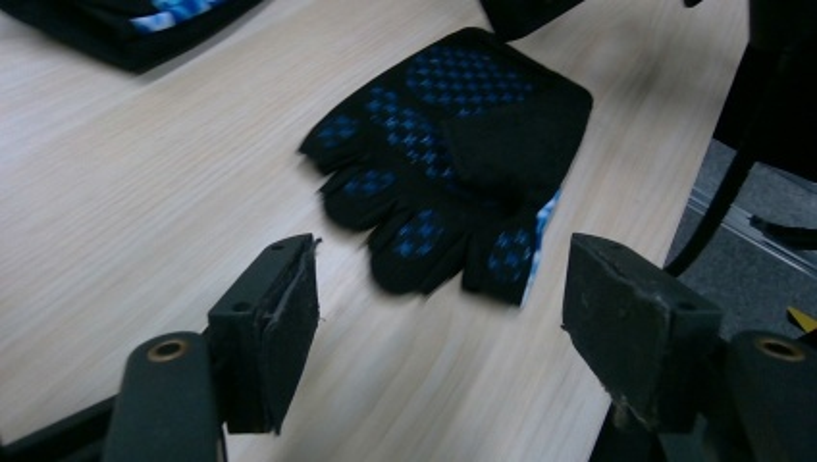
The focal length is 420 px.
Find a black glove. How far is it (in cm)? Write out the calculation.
Pixel: (453, 156)
Edge pixels: (320, 120), (555, 202)
Size in the image = √((555 - 320)² + (202 - 120)²) = 249 px
True size ≈ 9.0 cm
Distance = focal length · true size / size in the image = 420 · 9.0 / 249 = 15.2 cm
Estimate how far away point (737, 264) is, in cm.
104.9
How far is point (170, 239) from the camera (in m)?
0.127
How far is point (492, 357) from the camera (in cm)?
12.7
